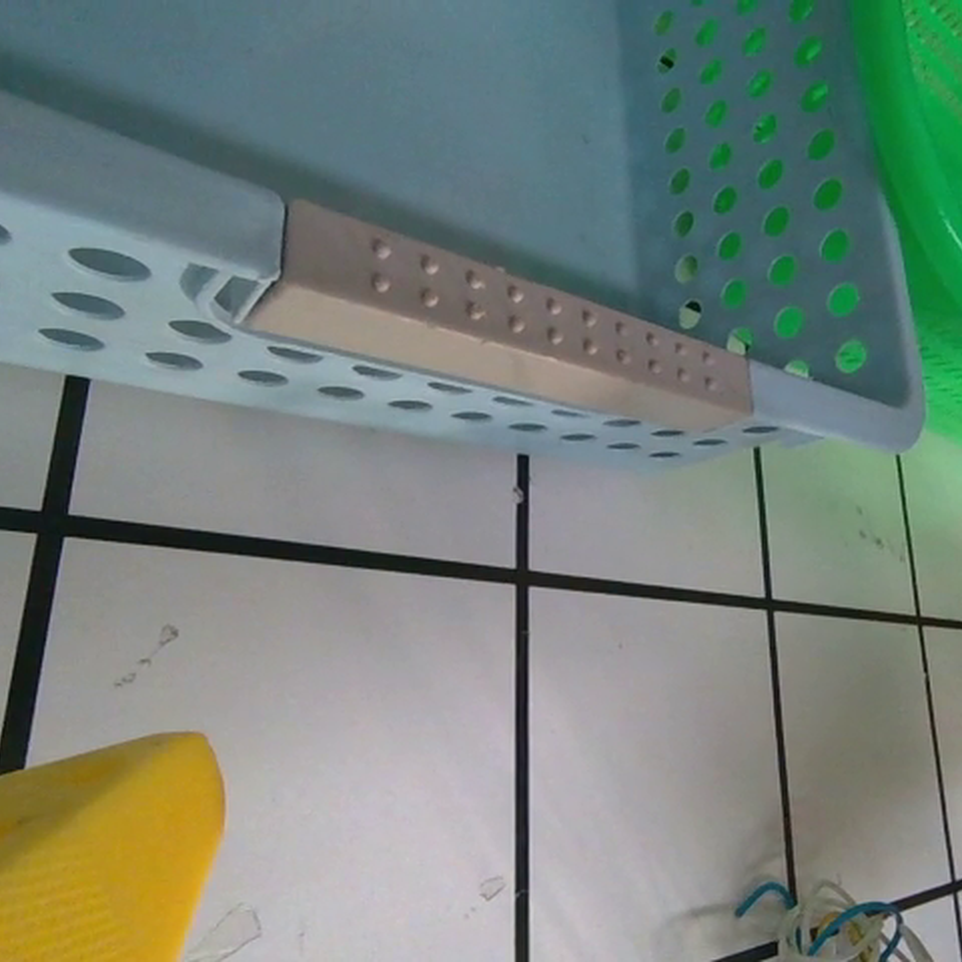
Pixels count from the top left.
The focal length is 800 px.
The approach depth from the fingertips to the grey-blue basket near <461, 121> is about 0.169 metres.
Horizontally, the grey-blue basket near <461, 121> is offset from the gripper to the left.
